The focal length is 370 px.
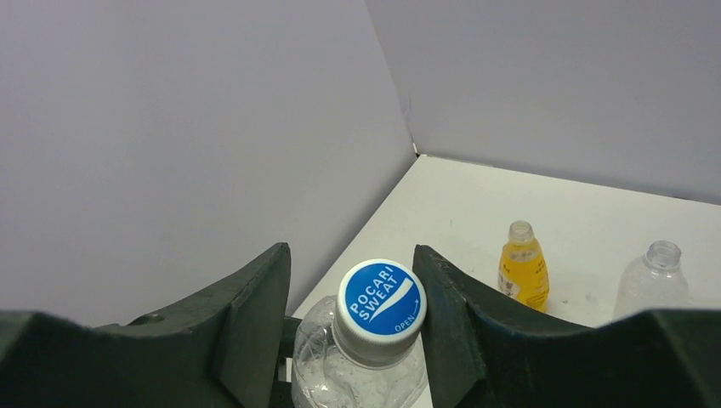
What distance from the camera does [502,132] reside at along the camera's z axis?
79.9 centimetres

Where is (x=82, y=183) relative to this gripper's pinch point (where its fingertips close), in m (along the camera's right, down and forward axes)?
(-0.344, -0.044, 0.312)

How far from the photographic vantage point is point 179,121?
1.748ft

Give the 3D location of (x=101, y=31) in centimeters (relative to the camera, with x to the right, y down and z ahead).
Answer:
(-31.0, -20.8, 44.2)

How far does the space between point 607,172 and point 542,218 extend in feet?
0.498

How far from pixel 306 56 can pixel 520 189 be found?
0.525m

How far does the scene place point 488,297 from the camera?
9.0 centimetres

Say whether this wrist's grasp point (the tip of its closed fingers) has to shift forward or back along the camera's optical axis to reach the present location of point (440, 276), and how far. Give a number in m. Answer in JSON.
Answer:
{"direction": "back", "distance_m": 0.044}

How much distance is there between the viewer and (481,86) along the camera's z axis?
748 millimetres

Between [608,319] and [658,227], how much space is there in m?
0.208

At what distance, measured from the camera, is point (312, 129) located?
0.723 meters

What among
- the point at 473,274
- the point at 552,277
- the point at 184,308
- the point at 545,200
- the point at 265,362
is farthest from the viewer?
the point at 545,200

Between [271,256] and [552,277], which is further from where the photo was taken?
[552,277]

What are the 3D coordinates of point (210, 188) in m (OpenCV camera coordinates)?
(-0.236, -0.024, 0.591)

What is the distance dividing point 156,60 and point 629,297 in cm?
67.9

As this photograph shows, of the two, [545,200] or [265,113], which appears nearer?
[265,113]

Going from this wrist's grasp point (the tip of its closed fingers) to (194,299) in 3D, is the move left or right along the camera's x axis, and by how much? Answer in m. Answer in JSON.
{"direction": "left", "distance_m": 0.036}

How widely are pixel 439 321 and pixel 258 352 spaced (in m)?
0.051

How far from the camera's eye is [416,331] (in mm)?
113

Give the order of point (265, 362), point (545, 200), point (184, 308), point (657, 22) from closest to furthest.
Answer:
point (184, 308) < point (265, 362) < point (657, 22) < point (545, 200)

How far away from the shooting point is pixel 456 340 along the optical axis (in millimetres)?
86

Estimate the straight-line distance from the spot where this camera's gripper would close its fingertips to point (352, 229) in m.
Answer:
0.733

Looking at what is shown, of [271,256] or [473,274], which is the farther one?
[473,274]

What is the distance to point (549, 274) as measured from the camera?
643 millimetres

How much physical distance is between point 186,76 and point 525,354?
581 mm

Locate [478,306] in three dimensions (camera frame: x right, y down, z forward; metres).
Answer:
(0.027, 0.023, 0.082)

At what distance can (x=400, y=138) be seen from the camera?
37.29 inches
